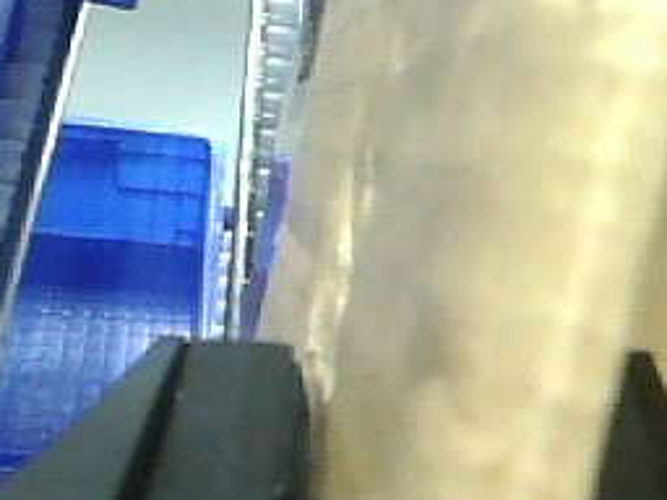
How much distance separates the camera from pixel (165,415)? about 11.0 centimetres
How much distance separates the camera from pixel (483,423)? about 7.3 centimetres
How much distance separates the camera from pixel (551,128)? about 7.1 centimetres
How much distance separates the camera from pixel (553,42)? about 7.2 centimetres
How much distance separates the camera from pixel (535,209)? about 7.1 centimetres
